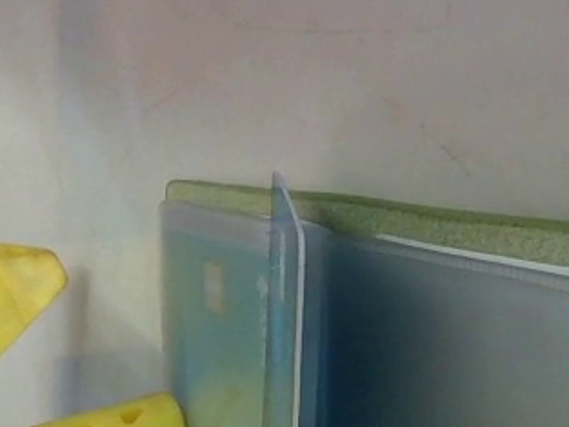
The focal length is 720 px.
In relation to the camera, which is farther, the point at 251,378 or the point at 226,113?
the point at 226,113

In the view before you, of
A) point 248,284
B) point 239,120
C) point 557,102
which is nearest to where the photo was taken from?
point 557,102

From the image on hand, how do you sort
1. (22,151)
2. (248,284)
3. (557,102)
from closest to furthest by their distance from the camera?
(557,102), (248,284), (22,151)

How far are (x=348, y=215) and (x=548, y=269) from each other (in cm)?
4.2

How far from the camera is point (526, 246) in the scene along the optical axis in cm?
9.9

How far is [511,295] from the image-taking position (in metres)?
0.100

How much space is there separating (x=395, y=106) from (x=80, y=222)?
0.172m

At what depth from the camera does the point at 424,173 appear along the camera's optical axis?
11.6 cm

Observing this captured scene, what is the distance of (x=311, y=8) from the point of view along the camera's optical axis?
14.0 cm

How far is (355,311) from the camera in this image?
0.124 m

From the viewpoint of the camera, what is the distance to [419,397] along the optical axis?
4.45 inches

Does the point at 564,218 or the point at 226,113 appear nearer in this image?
the point at 564,218

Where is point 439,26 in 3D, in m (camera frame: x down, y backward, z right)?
(-0.029, -0.112, 0.024)

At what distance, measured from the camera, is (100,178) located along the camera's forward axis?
24.2 cm

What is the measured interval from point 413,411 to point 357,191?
4.0 centimetres

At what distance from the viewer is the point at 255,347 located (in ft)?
0.462

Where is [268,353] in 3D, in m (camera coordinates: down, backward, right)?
(0.027, -0.138, -0.003)

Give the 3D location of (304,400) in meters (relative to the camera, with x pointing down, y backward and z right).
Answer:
(0.035, -0.132, 0.004)

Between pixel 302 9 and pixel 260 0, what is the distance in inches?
0.64

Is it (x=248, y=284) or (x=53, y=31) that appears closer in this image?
(x=248, y=284)

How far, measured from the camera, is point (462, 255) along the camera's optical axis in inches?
4.30

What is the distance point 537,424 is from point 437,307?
0.023 meters

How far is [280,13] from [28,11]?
0.200 m
